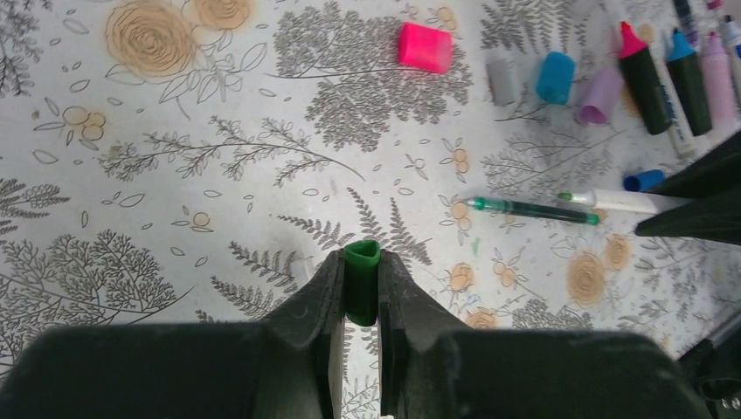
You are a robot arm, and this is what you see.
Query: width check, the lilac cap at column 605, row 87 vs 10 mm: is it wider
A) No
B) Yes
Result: B) Yes
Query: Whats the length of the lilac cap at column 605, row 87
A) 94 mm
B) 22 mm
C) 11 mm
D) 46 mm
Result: D) 46 mm
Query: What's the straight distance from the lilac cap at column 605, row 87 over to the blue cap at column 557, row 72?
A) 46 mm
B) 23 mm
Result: A) 46 mm
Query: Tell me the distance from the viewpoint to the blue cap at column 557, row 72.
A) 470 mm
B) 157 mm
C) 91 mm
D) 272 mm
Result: D) 272 mm
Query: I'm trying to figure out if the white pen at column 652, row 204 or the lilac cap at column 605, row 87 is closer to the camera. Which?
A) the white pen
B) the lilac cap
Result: A) the white pen
